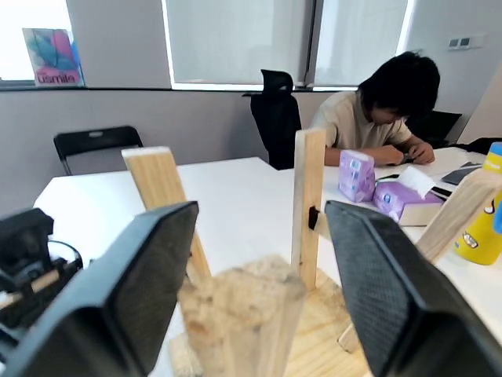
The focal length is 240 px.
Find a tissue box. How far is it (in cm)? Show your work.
Position in the image: (356, 184)
Endpoints: (340, 176), (374, 176)
Span in the image = 374 - 340 = 34 px
Physical span: about 9.0 cm
Depth = focal length * physical span / span in the image = 240 * 9.0 / 34 = 63.5 cm
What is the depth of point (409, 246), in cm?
6.3
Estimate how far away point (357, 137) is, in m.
1.042
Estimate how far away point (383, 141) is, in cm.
111.6
